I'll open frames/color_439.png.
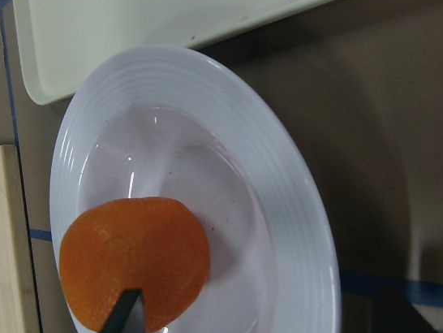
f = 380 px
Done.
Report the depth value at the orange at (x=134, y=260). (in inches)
6.7 inches
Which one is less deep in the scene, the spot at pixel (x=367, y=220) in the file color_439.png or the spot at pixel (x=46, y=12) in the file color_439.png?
the spot at pixel (x=367, y=220) in the file color_439.png
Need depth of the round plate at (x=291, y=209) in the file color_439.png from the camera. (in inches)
5.9 inches
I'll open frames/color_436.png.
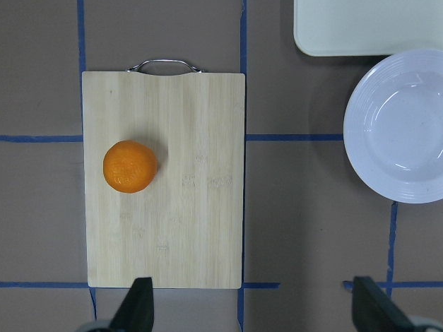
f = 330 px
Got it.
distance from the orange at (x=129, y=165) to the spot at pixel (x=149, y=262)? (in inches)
6.8 inches
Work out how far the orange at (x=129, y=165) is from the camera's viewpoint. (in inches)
17.0 inches
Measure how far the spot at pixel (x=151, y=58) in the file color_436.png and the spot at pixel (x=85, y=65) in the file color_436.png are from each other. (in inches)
3.9 inches
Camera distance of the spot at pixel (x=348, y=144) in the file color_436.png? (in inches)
18.6 inches
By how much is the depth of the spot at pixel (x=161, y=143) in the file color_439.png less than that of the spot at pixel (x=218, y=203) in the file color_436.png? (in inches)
11.0 inches
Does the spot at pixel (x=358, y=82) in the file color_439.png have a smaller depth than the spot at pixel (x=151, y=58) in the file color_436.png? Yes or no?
yes
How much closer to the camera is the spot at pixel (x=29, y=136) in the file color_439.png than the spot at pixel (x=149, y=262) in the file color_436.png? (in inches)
5.5 inches
